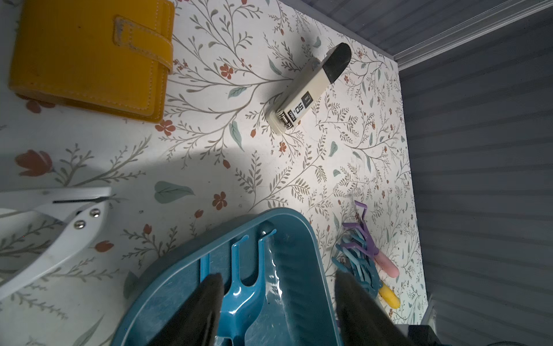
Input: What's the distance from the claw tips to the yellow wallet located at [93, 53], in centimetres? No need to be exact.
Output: 18 cm
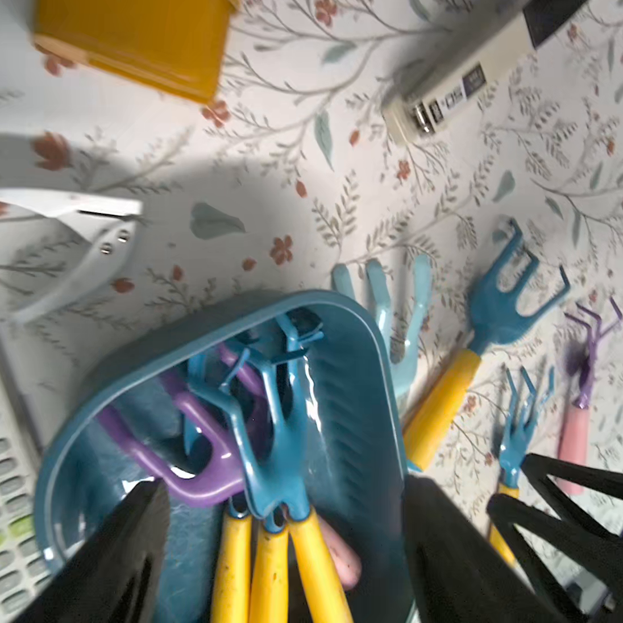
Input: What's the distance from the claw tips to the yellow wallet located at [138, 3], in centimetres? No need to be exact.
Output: 18 cm
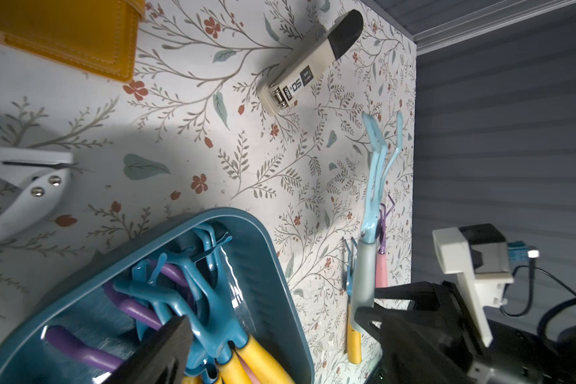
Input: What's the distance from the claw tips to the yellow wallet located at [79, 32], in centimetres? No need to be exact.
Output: 18 cm
